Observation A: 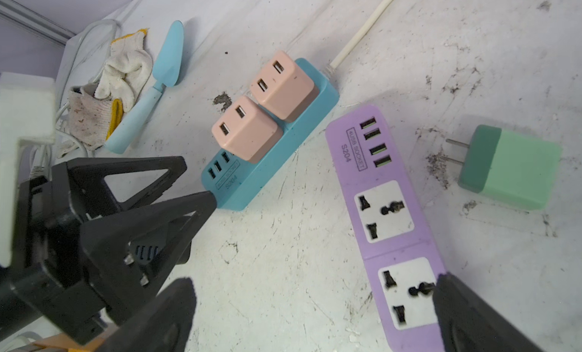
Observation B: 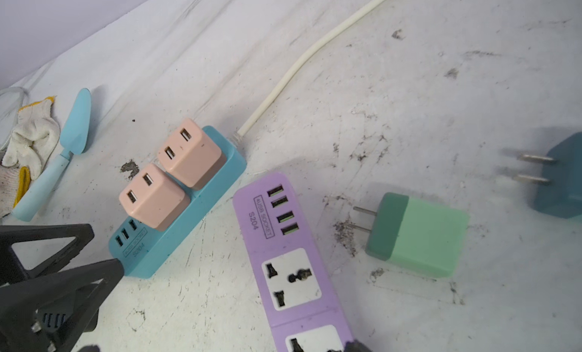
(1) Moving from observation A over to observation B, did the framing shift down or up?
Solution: Up
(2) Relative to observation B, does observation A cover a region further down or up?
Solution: Down
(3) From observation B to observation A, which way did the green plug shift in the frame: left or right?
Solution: Right
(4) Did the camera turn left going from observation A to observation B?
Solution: No
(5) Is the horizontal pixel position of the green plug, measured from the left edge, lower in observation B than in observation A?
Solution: Yes
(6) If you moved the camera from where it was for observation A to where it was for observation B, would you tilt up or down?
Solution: Up
